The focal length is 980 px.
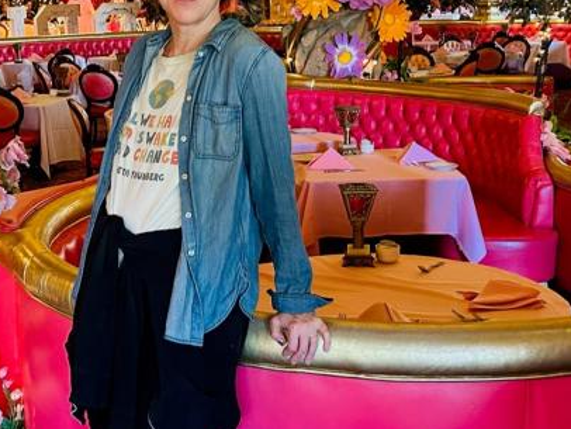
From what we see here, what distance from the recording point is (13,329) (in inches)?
111

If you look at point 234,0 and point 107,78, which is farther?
point 107,78

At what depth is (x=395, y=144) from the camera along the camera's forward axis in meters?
5.56

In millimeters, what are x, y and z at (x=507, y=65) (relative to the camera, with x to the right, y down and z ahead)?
(2704, -1838, 12216)

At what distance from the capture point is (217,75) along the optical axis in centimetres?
170

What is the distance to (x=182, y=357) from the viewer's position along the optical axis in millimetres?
1768

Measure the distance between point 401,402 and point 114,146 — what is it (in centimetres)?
73

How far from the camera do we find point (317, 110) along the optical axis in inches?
222

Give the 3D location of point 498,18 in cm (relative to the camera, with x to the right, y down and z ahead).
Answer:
(370, -342, 1730)

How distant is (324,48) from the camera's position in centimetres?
558

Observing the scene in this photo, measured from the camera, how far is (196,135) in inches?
66.6

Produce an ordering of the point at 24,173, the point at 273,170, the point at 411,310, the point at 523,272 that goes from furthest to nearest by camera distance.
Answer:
1. the point at 24,173
2. the point at 523,272
3. the point at 411,310
4. the point at 273,170

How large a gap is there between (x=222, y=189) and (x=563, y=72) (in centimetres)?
1167

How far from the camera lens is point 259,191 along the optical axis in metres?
1.72

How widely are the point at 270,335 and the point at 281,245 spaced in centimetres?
22

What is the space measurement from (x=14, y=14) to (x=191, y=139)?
13.1 m

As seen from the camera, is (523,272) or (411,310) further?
(523,272)

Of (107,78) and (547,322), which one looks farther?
(107,78)

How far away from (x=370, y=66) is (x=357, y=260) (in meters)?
2.78

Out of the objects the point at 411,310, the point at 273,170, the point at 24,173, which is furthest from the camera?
the point at 24,173

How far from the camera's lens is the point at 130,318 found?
1.79 meters

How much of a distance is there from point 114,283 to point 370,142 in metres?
3.32

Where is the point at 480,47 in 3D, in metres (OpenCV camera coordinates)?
(2.39, -2.07, 12.23)
